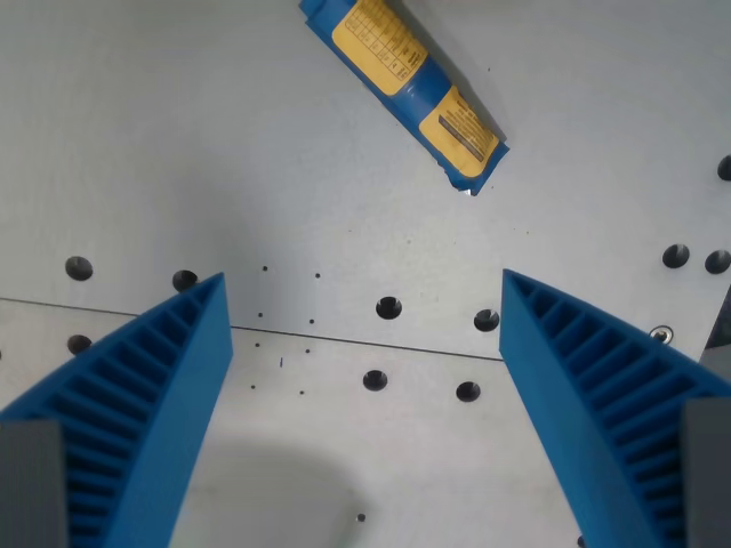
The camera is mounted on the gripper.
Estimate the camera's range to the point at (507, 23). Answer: 0.403 metres
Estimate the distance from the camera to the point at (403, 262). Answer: 0.467 metres
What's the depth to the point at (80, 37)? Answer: 0.406 metres
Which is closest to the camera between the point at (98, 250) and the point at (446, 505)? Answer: the point at (98, 250)
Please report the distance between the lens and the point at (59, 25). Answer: 0.403 metres
